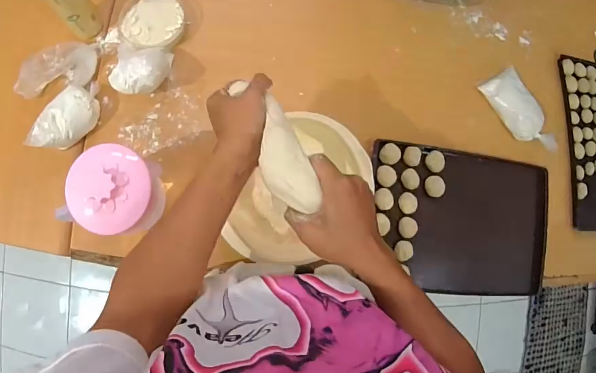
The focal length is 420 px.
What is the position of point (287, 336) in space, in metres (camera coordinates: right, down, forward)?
(-0.006, 0.130, 0.347)

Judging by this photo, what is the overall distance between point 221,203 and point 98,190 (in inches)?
6.79

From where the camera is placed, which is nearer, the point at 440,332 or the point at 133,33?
the point at 440,332

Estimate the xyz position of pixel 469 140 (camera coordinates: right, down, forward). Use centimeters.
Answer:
(30.7, -7.6, 69.1)

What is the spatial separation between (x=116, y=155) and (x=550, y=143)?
2.462 feet

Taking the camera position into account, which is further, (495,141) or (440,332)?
(495,141)

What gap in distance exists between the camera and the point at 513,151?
695 millimetres

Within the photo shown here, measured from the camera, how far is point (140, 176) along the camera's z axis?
0.501 metres

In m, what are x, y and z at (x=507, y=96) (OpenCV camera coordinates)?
(0.399, -0.156, 0.698)

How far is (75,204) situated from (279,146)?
28.3 cm

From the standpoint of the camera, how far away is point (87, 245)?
616mm

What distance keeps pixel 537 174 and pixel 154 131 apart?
0.705m

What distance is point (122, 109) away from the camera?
659 millimetres

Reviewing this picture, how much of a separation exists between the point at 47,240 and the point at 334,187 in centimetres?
52.6

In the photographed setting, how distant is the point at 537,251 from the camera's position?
2.308ft

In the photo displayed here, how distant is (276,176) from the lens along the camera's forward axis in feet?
1.354

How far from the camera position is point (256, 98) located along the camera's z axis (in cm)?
44.8

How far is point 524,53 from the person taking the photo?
2.462ft

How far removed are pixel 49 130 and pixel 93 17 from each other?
8.76 inches

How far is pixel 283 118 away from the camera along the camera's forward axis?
44.8 cm
